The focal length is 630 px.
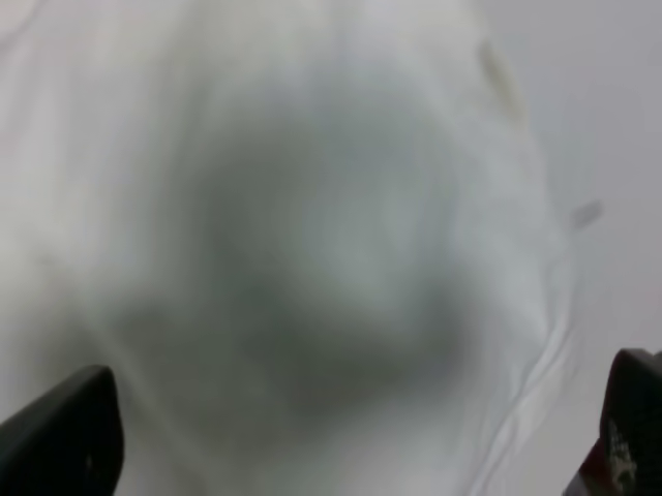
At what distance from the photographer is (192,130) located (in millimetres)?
223

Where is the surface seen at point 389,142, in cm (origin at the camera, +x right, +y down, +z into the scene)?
(2.3, -4.8, 27.5)

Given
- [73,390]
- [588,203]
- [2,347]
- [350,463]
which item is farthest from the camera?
[588,203]

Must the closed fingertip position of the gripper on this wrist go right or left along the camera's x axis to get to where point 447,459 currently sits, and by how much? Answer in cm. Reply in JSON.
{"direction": "right", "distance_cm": 4.8}

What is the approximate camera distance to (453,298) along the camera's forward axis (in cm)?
29.7

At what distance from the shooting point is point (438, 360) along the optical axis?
0.957 ft

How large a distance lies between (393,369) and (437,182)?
0.289 ft

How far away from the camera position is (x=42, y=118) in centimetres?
19.4

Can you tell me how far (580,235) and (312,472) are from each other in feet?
0.690

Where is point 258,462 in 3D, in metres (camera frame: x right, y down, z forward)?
(-0.030, 0.079, 0.236)

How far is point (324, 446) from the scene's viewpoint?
254mm

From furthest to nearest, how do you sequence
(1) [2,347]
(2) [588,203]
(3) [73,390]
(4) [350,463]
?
(2) [588,203]
(4) [350,463]
(1) [2,347]
(3) [73,390]

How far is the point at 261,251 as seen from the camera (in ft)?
0.778

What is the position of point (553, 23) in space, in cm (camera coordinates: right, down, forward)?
(12.0, -12.7, 35.1)

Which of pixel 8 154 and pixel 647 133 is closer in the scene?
pixel 8 154

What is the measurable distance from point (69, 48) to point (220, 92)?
52 millimetres

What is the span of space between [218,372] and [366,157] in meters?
0.109

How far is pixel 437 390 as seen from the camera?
291mm

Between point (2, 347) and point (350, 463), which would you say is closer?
point (2, 347)

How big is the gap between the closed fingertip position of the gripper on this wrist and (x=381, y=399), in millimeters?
152

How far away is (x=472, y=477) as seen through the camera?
304 mm

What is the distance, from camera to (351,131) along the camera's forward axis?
0.864 ft

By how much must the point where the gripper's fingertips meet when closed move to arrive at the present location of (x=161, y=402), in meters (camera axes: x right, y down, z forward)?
(-0.063, 0.021, 0.091)

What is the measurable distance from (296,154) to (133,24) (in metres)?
0.073

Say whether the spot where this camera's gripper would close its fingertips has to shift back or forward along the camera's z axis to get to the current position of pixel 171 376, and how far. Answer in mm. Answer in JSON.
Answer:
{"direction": "forward", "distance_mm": 93}

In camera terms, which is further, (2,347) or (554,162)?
(554,162)
